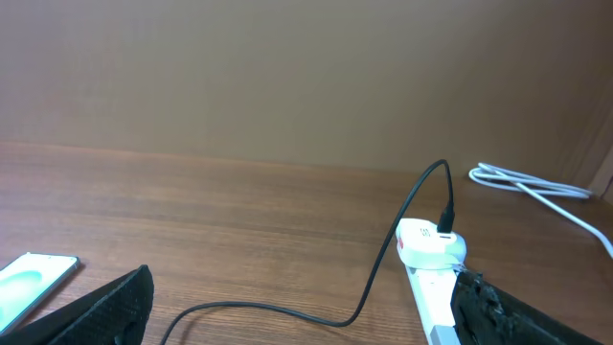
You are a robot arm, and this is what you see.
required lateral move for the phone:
left
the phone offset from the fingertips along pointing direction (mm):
179
